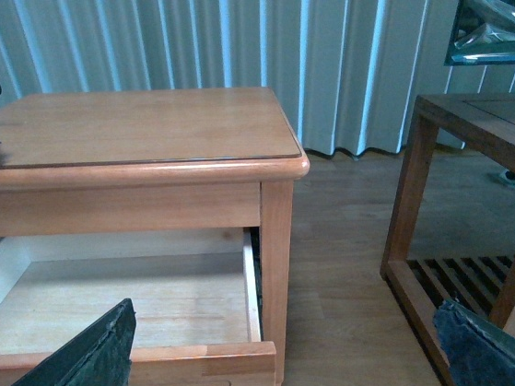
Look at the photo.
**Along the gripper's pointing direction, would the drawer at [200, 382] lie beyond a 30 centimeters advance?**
nope

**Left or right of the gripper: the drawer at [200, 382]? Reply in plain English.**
Relative to the gripper, the drawer at [200, 382] is on the left.

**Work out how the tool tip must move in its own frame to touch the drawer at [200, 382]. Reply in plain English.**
The hand-frame displacement from the fingertips to the drawer at [200, 382] is 5.0 centimeters left, 19.9 centimeters down and 12.4 centimeters forward.

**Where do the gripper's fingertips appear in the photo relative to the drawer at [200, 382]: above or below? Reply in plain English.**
In the photo, the gripper's fingertips are above the drawer at [200, 382].

